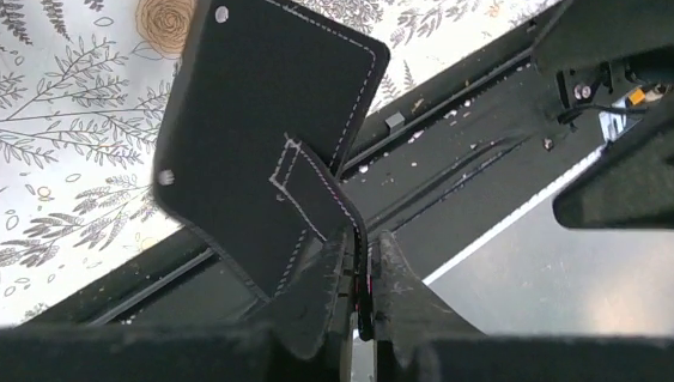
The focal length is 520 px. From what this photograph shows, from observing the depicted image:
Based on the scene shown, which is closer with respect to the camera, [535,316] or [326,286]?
[326,286]

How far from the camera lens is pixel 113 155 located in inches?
12.12

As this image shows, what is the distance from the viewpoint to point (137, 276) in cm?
33.9

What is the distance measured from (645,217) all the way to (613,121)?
0.392 m

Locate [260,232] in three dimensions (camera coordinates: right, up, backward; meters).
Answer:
(-0.028, -0.015, -0.191)

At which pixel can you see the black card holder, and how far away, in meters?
(261,119), 0.188 meters

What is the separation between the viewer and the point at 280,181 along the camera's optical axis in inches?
7.28

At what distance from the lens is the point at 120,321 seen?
1.127 feet

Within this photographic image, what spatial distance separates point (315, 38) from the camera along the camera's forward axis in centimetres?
17.2

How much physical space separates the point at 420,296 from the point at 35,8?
0.270 metres

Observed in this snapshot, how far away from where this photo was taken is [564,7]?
0.633ft

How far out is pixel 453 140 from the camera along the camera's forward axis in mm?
406

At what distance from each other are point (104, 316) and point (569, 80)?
39.7 cm

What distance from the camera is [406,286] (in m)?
0.097

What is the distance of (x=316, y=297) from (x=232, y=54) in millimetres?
128

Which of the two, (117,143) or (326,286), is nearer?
(326,286)

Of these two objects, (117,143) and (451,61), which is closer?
(117,143)

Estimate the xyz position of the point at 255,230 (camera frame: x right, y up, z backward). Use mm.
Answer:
(-30, -14, -194)
